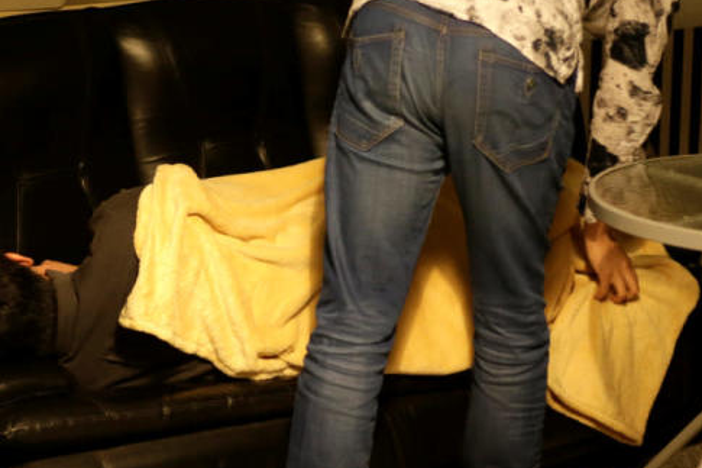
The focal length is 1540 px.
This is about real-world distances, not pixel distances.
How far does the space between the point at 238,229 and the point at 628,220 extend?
636mm

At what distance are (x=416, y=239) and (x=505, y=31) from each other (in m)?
0.33

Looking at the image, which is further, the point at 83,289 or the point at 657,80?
the point at 657,80

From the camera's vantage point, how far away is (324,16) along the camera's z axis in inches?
119

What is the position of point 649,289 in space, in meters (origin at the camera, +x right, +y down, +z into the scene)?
(0.53, 0.10, 2.78)

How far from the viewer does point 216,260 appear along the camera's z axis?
2433 millimetres

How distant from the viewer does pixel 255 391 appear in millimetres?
2438

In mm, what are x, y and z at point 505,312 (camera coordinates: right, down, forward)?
(234, 118, 2370)

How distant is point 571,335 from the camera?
2660mm

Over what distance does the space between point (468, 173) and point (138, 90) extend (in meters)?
0.81

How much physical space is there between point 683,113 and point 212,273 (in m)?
2.12

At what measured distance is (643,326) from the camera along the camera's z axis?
2.72 meters

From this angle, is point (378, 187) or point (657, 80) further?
point (657, 80)

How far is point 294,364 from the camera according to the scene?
8.21ft

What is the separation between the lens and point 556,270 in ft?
8.83

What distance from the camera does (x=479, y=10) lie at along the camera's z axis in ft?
7.08

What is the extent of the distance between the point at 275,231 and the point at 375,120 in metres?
0.44

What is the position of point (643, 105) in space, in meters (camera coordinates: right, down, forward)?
(0.46, -0.21, 2.49)

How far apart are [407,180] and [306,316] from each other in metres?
0.40

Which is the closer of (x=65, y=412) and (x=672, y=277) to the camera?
(x=65, y=412)

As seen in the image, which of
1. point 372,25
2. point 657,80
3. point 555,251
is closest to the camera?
point 372,25

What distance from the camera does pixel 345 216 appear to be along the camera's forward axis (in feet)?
7.38

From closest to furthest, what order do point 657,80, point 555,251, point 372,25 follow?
point 372,25 → point 555,251 → point 657,80
